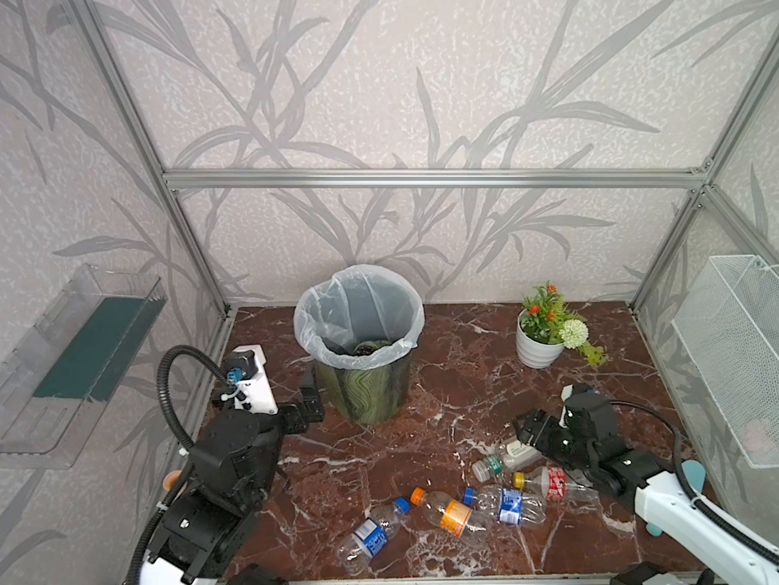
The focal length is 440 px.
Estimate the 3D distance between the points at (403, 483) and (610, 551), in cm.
41.4
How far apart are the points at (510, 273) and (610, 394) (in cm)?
40.8
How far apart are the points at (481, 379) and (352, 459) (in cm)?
36.7
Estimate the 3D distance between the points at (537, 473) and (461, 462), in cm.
15.7
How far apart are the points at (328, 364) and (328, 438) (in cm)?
25.7
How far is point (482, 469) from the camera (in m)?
0.879
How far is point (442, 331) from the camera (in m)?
1.173
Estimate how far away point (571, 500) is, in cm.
88.6
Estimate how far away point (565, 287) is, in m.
1.242
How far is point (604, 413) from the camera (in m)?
0.632
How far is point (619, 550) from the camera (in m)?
0.826
